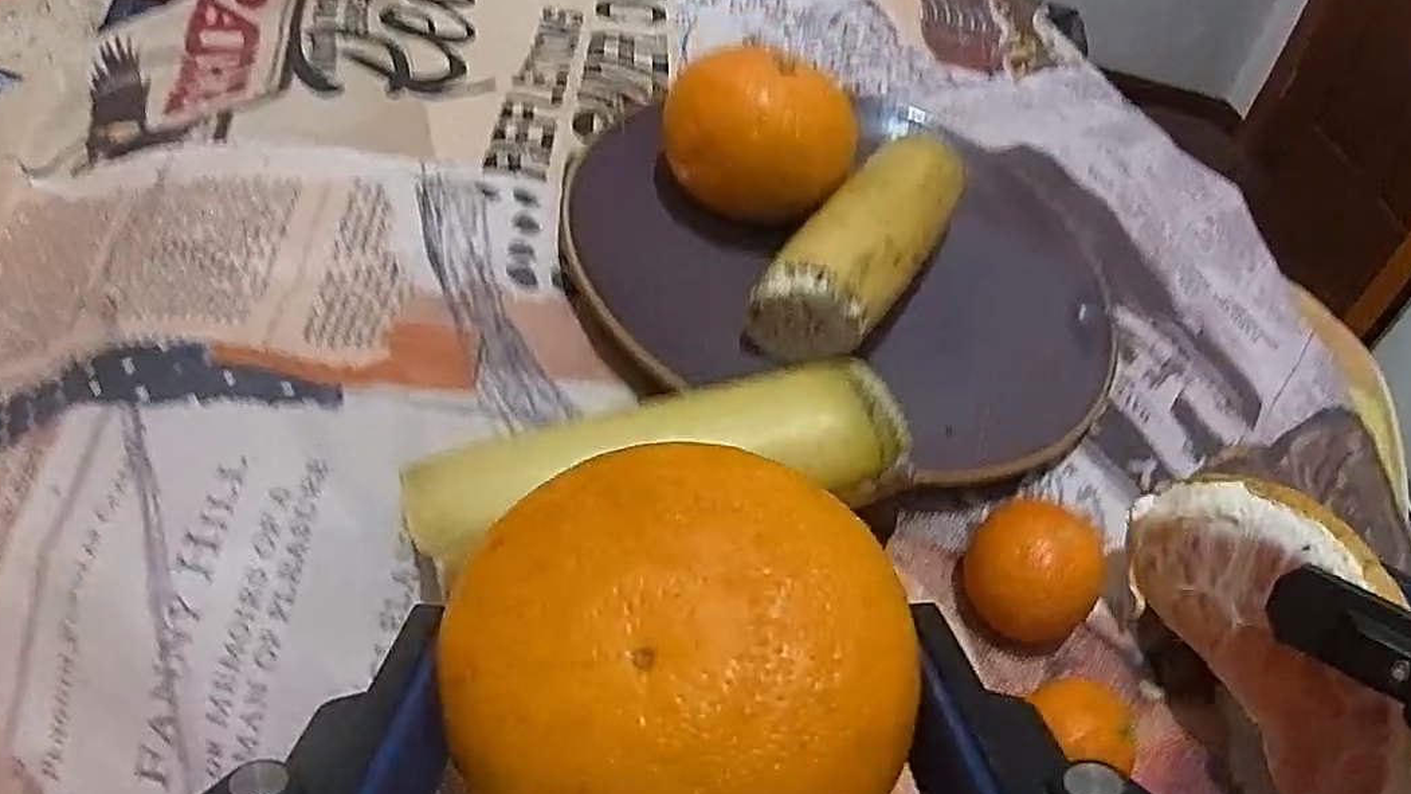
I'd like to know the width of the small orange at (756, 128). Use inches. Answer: Around 2.6 in.
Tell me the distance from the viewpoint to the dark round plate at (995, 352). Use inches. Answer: Around 10.4 in.
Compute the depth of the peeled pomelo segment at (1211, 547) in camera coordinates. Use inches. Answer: Around 6.9 in.
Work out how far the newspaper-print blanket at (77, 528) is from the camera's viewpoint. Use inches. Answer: Around 6.2 in.
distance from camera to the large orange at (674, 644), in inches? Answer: Around 3.4 in.
